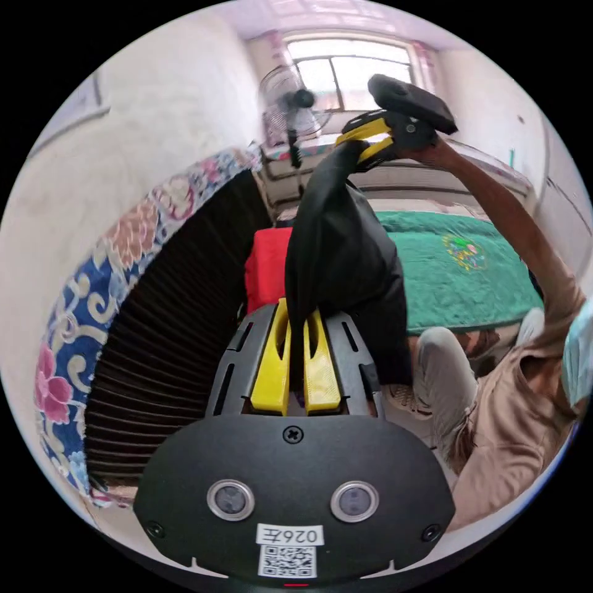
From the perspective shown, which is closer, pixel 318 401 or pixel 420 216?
pixel 318 401

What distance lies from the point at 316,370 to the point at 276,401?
0.076 ft

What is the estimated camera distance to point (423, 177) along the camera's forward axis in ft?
4.11

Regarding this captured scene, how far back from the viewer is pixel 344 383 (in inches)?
2.69

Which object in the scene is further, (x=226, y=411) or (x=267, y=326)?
(x=267, y=326)

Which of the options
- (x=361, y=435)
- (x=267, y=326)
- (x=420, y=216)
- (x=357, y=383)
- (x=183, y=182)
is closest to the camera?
(x=361, y=435)

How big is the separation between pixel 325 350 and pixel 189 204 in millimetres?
658

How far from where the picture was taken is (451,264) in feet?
2.06

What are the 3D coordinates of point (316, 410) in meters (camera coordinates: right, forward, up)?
(0.007, 0.062, -0.043)

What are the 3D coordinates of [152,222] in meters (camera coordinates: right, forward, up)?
(-0.403, 0.344, 0.222)

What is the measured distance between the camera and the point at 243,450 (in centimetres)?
4.1

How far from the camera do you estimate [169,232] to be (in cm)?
40.1

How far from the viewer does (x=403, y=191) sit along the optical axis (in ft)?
4.73

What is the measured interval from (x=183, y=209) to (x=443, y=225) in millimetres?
1324

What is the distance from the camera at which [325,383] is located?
69 millimetres

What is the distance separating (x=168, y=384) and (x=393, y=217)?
130.2cm

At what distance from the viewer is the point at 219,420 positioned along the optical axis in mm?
48

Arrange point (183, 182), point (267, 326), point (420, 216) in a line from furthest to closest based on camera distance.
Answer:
point (420, 216) > point (183, 182) > point (267, 326)

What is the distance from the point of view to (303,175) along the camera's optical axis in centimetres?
142.5

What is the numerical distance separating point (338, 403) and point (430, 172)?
7.414ft

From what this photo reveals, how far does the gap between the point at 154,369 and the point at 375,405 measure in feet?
1.60

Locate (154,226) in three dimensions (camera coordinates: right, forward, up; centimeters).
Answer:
(-39.7, 35.1, 21.0)

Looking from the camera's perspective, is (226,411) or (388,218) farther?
(388,218)
